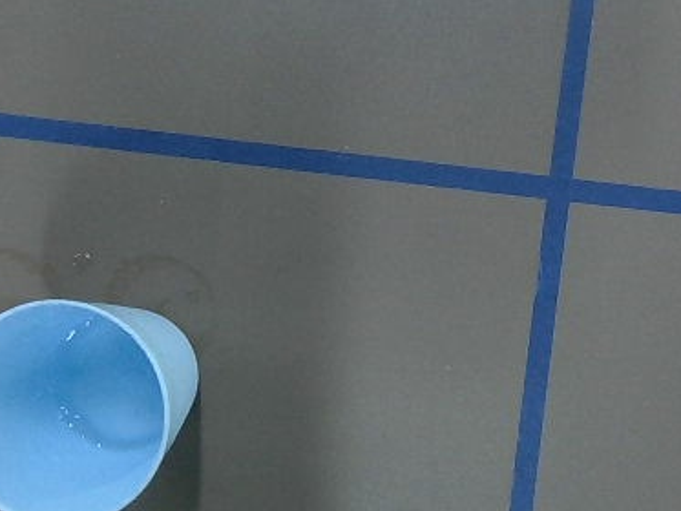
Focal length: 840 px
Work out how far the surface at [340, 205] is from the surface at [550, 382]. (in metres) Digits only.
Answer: 0.118
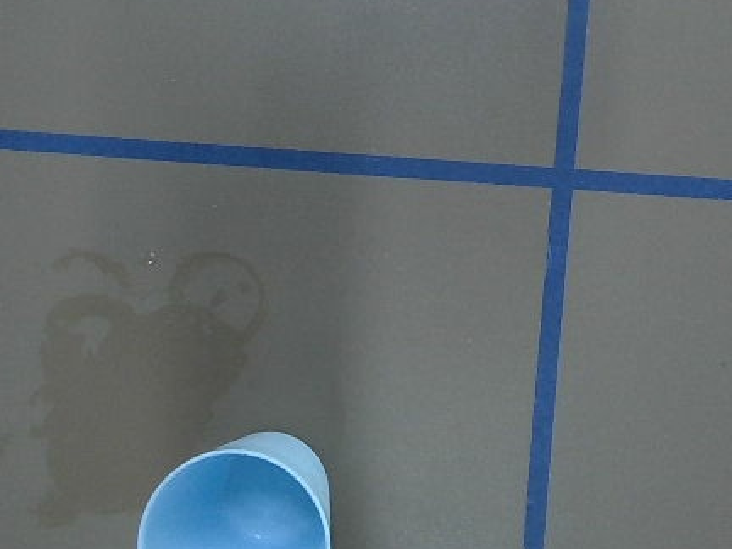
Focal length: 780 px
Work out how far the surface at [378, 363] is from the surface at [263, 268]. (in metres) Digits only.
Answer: 0.074
